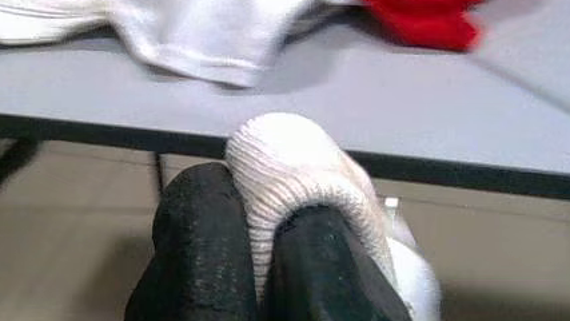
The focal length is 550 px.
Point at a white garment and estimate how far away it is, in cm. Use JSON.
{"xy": [216, 20], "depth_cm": 33.0}
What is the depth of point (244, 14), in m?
0.324
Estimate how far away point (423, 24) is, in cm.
32.8
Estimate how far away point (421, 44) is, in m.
0.332
